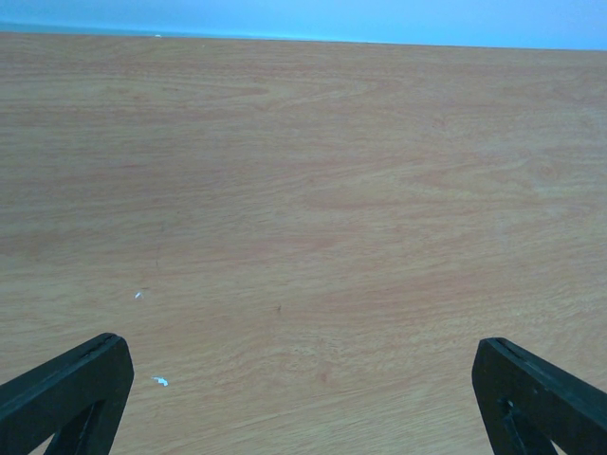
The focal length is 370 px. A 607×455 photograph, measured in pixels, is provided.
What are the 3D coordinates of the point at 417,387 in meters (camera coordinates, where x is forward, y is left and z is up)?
(0.276, -0.088, -0.122)

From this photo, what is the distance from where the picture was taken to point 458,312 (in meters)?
0.308

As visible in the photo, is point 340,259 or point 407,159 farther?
point 407,159

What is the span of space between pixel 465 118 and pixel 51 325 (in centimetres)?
41.7

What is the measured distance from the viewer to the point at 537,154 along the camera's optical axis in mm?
400

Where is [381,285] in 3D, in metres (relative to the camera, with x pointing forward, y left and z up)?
(0.302, -0.066, -0.050)

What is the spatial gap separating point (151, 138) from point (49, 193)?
8.6 cm

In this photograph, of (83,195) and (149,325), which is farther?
(83,195)

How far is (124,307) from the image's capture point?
255 mm

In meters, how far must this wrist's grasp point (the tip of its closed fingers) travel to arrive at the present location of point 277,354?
0.180

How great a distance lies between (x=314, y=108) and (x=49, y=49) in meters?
0.239

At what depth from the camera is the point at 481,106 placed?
16.17 inches

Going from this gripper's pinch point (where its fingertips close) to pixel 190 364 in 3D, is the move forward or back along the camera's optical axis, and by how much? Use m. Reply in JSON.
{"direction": "forward", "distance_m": 0.155}

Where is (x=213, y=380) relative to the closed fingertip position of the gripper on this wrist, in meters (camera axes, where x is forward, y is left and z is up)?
(0.154, 0.059, -0.071)

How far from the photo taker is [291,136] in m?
0.340

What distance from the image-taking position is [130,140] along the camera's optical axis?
11.97 inches

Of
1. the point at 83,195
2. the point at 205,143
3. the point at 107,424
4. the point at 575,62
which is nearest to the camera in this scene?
the point at 107,424

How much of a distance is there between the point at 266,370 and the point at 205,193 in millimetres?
143

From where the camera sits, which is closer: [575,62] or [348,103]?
[348,103]

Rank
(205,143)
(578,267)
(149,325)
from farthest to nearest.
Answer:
(578,267) → (205,143) → (149,325)

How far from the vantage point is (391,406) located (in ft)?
0.877

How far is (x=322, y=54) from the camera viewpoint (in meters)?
0.389

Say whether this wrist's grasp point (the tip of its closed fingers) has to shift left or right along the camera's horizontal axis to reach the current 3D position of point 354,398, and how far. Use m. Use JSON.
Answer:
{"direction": "right", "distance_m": 0.038}

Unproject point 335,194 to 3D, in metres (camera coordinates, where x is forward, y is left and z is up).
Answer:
(0.326, -0.031, 0.026)

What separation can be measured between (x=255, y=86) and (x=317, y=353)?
247mm

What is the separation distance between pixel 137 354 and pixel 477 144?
0.368 m

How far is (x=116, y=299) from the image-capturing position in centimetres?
25.6
